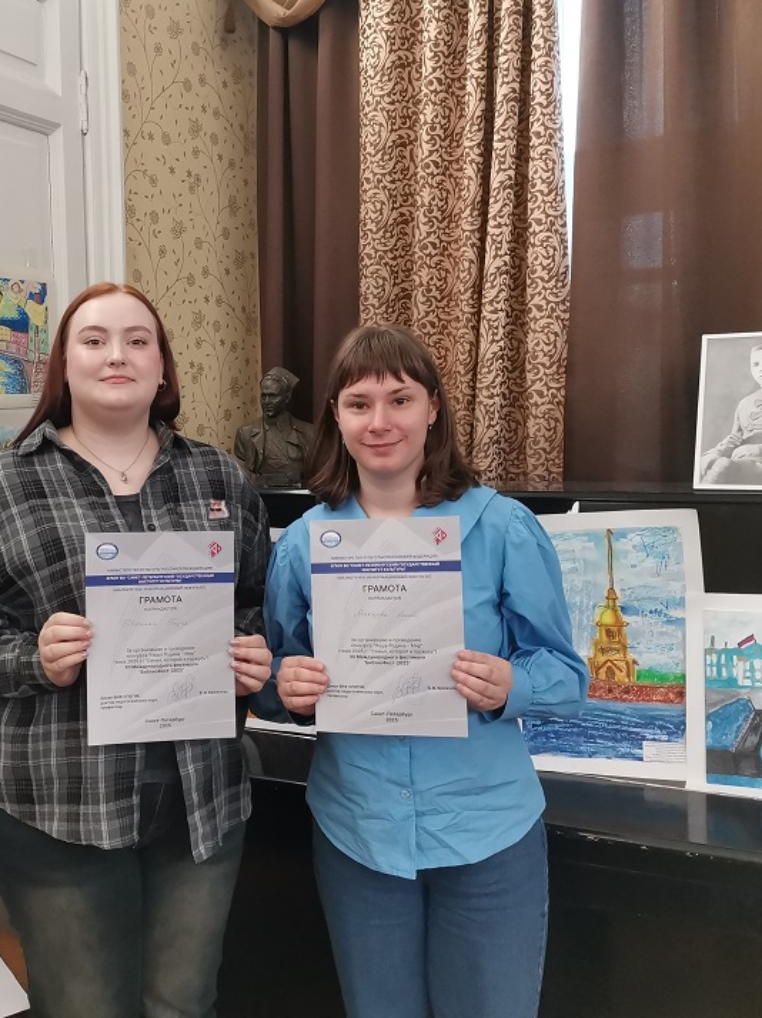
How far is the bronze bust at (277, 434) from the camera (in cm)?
228.5
